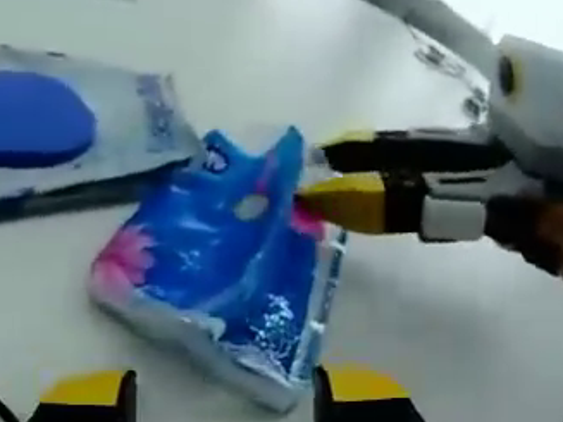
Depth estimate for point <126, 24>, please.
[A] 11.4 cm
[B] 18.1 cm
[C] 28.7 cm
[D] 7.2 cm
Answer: [C]
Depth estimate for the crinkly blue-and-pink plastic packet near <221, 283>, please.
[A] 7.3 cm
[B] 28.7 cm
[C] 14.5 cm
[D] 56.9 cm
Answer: [C]
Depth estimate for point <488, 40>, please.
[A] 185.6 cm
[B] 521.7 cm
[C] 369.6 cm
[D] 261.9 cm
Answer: [A]
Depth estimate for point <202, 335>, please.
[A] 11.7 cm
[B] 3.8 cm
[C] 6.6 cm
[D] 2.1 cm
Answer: [A]
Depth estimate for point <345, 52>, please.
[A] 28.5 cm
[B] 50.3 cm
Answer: [B]
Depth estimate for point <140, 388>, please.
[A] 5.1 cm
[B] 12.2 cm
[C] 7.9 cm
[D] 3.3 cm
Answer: [B]
